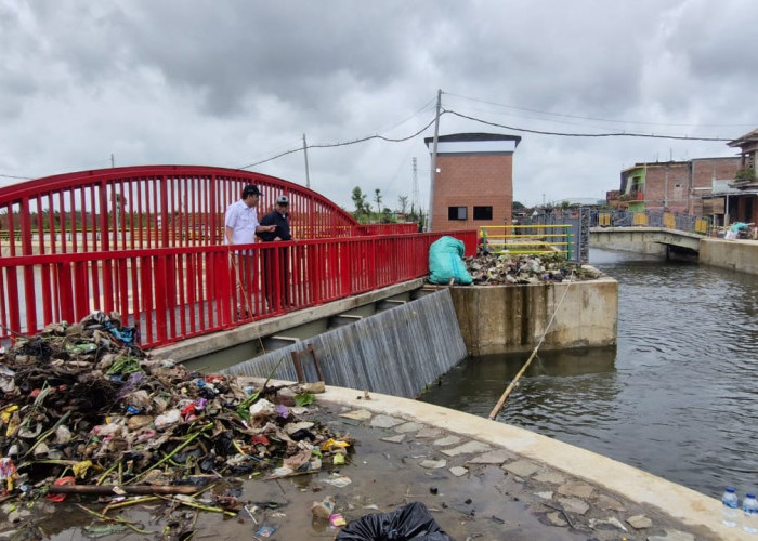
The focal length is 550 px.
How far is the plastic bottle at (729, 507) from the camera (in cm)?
327.1
